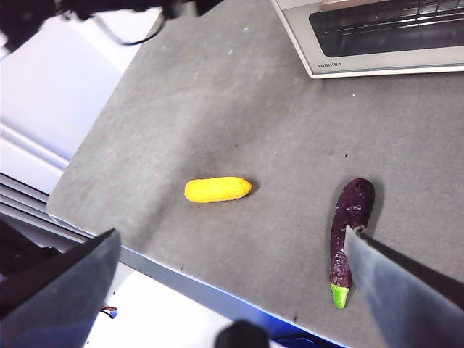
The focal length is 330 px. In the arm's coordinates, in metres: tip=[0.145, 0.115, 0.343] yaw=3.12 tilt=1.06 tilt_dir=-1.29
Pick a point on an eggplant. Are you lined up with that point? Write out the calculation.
Eggplant: at (355, 203)
Where the gripper would land, going straight down: (367, 345)
Offset right in the image ≈ 0.024 m (as if seen from straight overhead; perspective puts the point's pixel left of the landing spot)
Offset up in the image ≈ 0.163 m
Image right, in the arm's axes = (cos(yaw), sin(yaw)) = (cos(3.12), sin(3.12)) = (-1.000, 0.022)
Image up, in the arm's axes = (-sin(yaw), cos(yaw)) = (-0.022, -1.000)
Move = offset right · image right + offset up · image up = 0.024 · (-1.000, 0.022) + 0.163 · (-0.022, -1.000) = (-0.028, -0.162) m
New position = tip + move = (0.145, 0.115) + (-0.028, -0.162) = (0.117, -0.047) m
Length of the move = √((-0.028)² + (-0.162)²) = 0.164 m
Lined up (within 0.02 m)? 0.164 ≥ 0.02, so no
